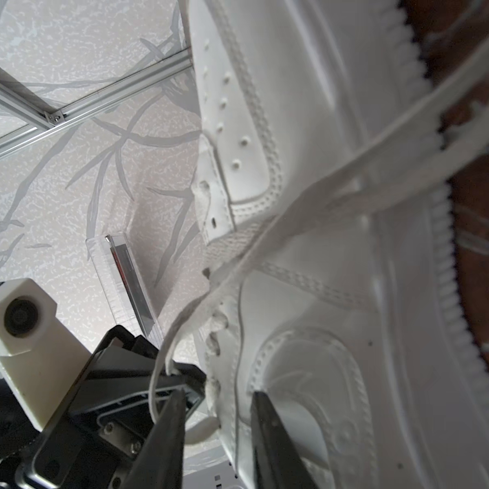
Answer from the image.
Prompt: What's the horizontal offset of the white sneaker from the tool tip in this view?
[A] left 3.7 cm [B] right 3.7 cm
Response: B

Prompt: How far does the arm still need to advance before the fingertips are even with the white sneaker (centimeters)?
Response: 0.7 cm

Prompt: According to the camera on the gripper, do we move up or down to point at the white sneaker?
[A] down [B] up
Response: B

